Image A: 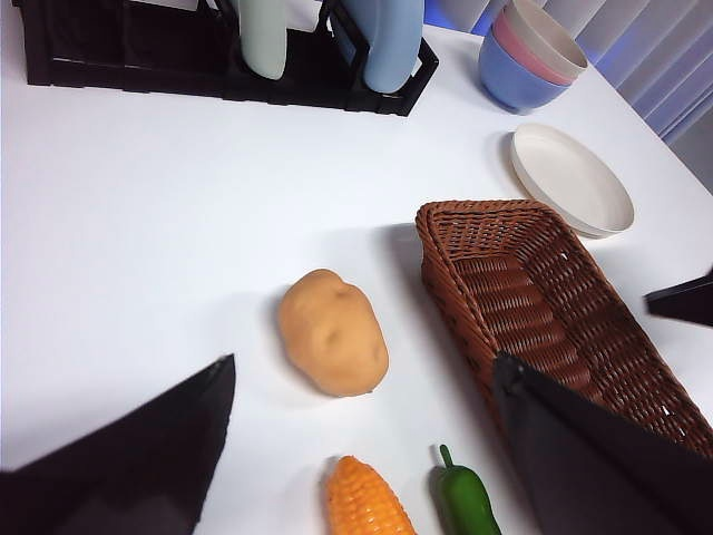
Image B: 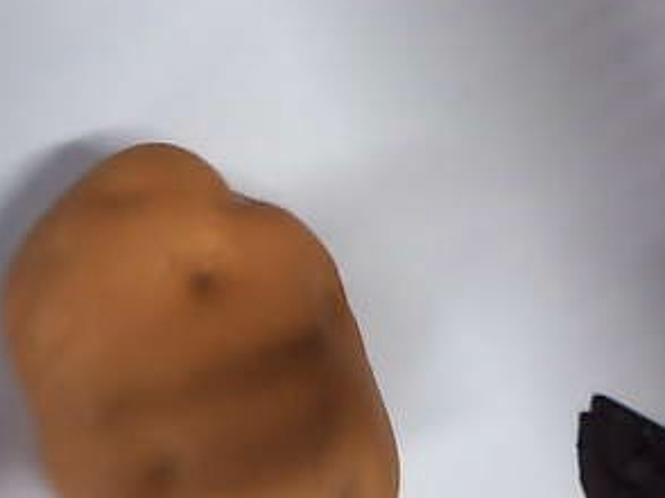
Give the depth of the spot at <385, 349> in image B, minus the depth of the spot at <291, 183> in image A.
-22.0 cm

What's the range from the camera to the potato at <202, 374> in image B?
19.0 cm

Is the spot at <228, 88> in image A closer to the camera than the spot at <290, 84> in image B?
no

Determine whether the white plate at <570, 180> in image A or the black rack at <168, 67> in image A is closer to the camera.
the black rack

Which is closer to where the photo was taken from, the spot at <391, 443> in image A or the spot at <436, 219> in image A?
the spot at <391, 443> in image A

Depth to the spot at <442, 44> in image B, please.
29.3 cm

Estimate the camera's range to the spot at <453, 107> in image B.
28.8 cm

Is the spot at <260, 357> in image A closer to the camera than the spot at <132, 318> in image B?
no

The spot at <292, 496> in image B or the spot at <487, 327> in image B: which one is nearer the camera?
the spot at <292, 496> in image B

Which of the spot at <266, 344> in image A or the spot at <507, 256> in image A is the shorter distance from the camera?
the spot at <266, 344> in image A

